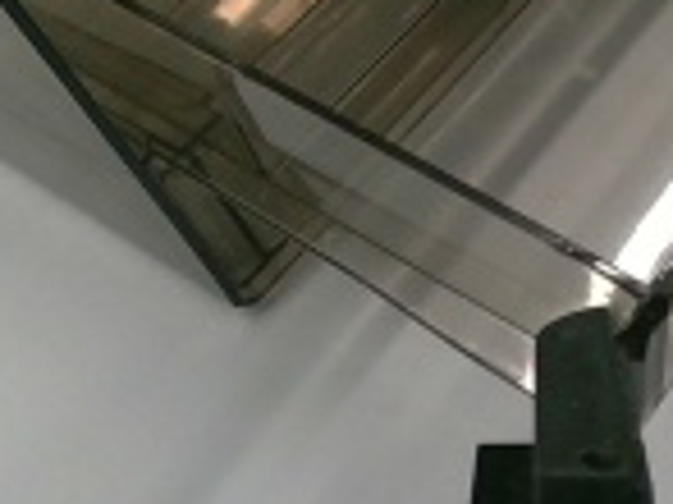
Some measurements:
From where the camera sits, does the surface at 144,185 lie nearer than the surface at 272,359? Yes or no?
yes
what depth is the surface at 620,71 at
Reply in plain English.
The camera is 7.5 inches from the surface at 620,71.
depth of the surface at 11,465
Reply in plain English.
It's roughly 7.1 inches from the lens.
